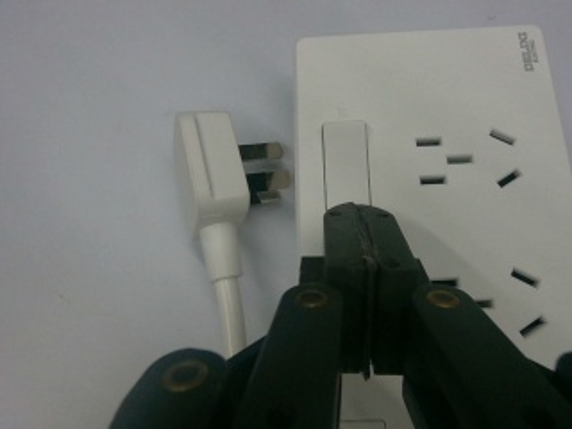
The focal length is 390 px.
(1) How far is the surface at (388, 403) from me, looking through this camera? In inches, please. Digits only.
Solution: 3.7
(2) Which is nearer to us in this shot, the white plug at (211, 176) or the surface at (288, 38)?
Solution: white plug at (211, 176)
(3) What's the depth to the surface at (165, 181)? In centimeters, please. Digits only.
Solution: 15.8
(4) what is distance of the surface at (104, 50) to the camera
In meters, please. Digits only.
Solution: 0.180
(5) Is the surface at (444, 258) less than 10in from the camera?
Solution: Yes.
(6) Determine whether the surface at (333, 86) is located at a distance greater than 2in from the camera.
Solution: Yes.
